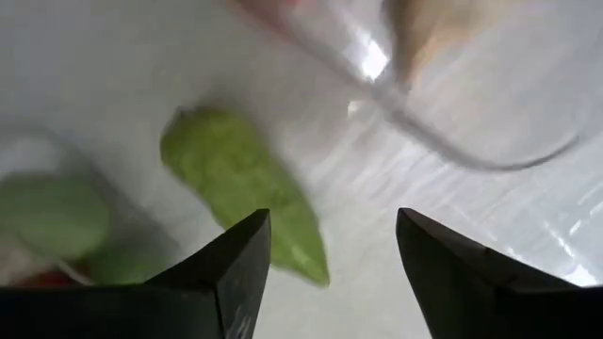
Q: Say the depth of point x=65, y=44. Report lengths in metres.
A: 0.175 m
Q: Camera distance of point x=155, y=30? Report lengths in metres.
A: 0.176 m
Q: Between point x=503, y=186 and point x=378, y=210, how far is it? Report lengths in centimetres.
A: 9.8 cm
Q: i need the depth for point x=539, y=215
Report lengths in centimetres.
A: 24.4 cm
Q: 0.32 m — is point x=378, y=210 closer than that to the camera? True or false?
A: true
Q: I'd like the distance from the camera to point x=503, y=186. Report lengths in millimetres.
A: 233 mm
